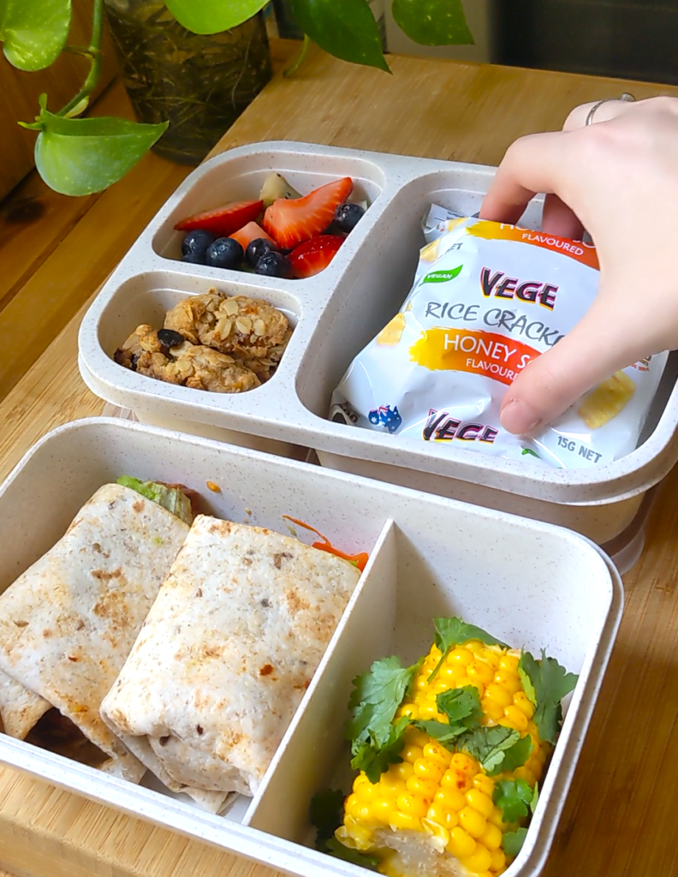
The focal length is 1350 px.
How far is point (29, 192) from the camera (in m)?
0.625
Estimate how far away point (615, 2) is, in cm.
64.8
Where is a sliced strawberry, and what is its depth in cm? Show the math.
Location: (306, 213)
Endpoints: (270, 235), (353, 184)
Size in the image = √((353 - 270)² + (235 - 184)²) = 97 px
True size ≈ 3.8 cm
Depth = focal length · true size / size in the image = 1350 · 3.8 / 97 = 52.9 cm
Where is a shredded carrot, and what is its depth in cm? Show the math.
Location: (330, 547)
Endpoints: (282, 516), (365, 565)
Size in the image = √((365 - 282)² + (565 - 516)²) = 96 px
True size ≈ 3.1 cm
Depth = focal length · true size / size in the image = 1350 · 3.1 / 96 = 43.6 cm
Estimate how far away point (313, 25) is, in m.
0.535
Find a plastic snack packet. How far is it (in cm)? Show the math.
Location: (488, 351)
Endpoints: (377, 335), (662, 372)
Size in the image = √((662 - 377)² + (372 - 335)²) = 287 px
True size ≈ 9.7 cm
Depth = focal length · true size / size in the image = 1350 · 9.7 / 287 = 45.6 cm
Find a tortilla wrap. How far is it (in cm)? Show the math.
Location: (227, 655)
Endpoints: (164, 781), (288, 537)
Size in the image = √((288 - 164)² + (781 - 537)²) = 274 px
True size ≈ 8.1 cm
Depth = focal length · true size / size in the image = 1350 · 8.1 / 274 = 39.9 cm
